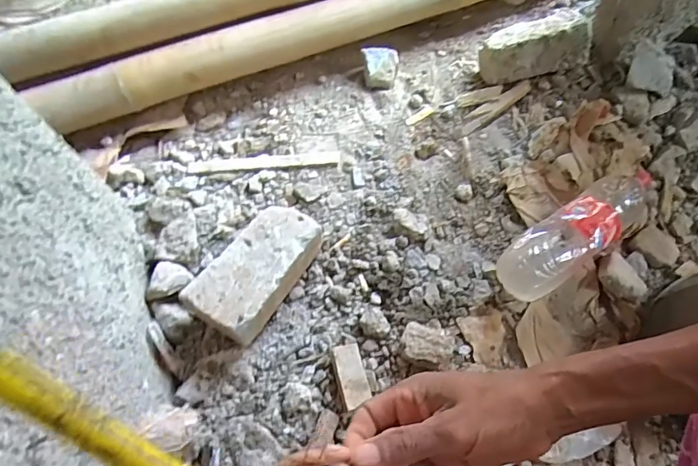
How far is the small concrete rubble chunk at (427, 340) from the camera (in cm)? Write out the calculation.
Edges: (401, 336), (454, 351)
Actual span ~ 7.9 cm
Span in pixels = sqrt((454 - 401)**2 + (351 - 336)**2) = 55 px
Focal length ~ 470 px
Depth = focal length * actual span / span in pixels = 470 * 7.9 / 55 = 67.5 cm
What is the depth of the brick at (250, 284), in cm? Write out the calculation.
Edges: (295, 208), (209, 325)
Actual span ~ 21.7 cm
Span in pixels = sqrt((295 - 209)**2 + (325 - 208)**2) = 145 px
Depth = focal length * actual span / span in pixels = 470 * 21.7 / 145 = 70.3 cm
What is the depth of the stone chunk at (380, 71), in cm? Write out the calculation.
Edges: (380, 47), (380, 89)
Actual span ~ 8.6 cm
Span in pixels = 89 - 47 = 42 px
Depth = focal length * actual span / span in pixels = 470 * 8.6 / 42 = 96.2 cm
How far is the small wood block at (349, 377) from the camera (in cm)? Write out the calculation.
Edges: (341, 345), (358, 406)
Actual span ~ 8.9 cm
Span in pixels = sqrt((358 - 341)**2 + (406 - 345)**2) = 63 px
Depth = focal length * actual span / span in pixels = 470 * 8.9 / 63 = 66.4 cm
